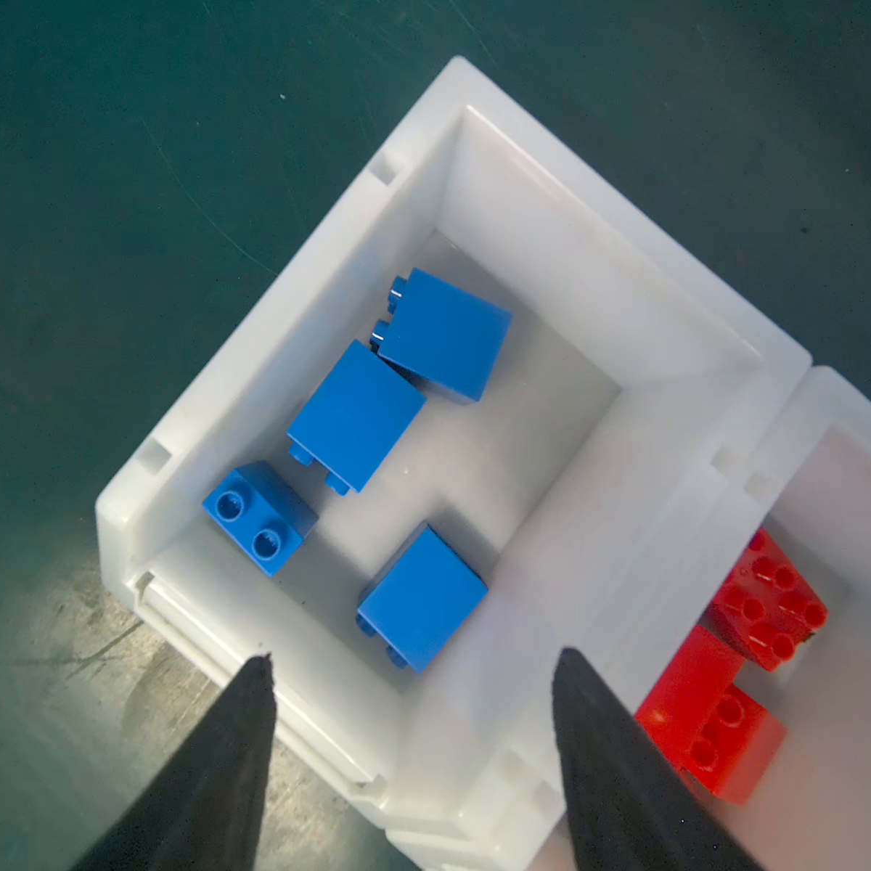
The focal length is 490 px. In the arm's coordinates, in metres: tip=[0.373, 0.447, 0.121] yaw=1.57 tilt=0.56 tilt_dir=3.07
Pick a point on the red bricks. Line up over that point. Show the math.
Red bricks: at (767, 603)
Spot straight below the gripper: (386, 579)
Gap right in the picture ≈ 0.140 m
Gap up in the picture ≈ -0.009 m
Picture right, in the arm's axes = (cos(yaw), sin(yaw)) = (cos(1.57), sin(1.57)) = (0.001, 1.000)
Picture up, in the arm's axes = (-sin(yaw), cos(yaw)) = (-1.000, 0.001)
Move = gap right * picture right + gap up * picture up = 0.140 * (0.001, 1.000) + (-0.009) * (-1.000, 0.001) = (0.009, 0.140) m
New position = tip + move = (0.373, 0.447) + (0.009, 0.140) = (0.382, 0.587) m
Length of the move = sqrt(0.009^2 + 0.140^2) = 0.140 m
Lined up already (within 0.02 m)? 0.140 >= 0.02, so no
